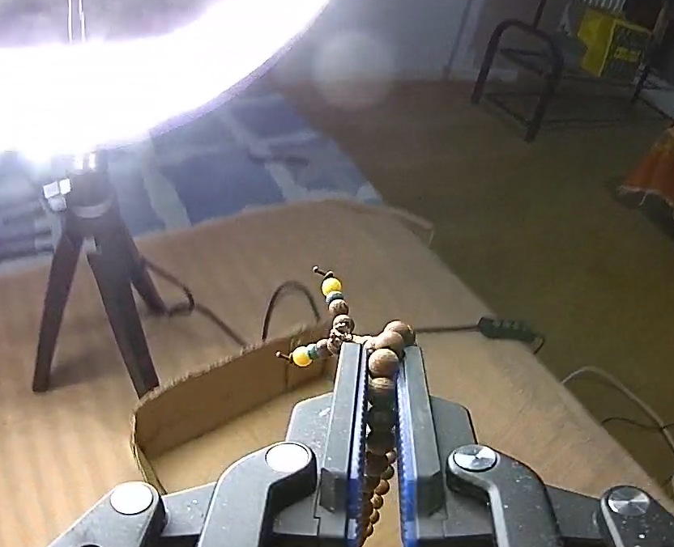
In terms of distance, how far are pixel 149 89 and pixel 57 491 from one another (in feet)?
0.87

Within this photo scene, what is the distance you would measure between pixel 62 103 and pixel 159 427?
20.6cm

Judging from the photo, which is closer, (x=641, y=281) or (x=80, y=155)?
(x=80, y=155)

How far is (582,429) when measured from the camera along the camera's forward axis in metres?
0.39

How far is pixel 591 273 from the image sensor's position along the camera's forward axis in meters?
1.14

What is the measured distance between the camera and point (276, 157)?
660 mm

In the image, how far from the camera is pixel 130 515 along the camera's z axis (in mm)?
67

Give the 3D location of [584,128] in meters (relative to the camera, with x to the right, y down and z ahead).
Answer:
(1.092, -0.634, 1.952)

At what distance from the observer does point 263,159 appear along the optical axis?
2.132 ft

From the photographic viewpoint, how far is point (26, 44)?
0.17 meters

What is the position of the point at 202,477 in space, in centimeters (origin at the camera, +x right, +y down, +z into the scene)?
(-9.1, 13.7, 30.6)

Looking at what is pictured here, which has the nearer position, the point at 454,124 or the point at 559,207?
the point at 559,207

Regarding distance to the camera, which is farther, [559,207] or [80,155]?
[559,207]

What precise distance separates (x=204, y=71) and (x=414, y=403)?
17.9 centimetres

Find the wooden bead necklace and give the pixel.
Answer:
[381,362]

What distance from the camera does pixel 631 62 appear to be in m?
1.83

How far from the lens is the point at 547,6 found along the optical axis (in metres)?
1.93

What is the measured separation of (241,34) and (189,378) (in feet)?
0.66
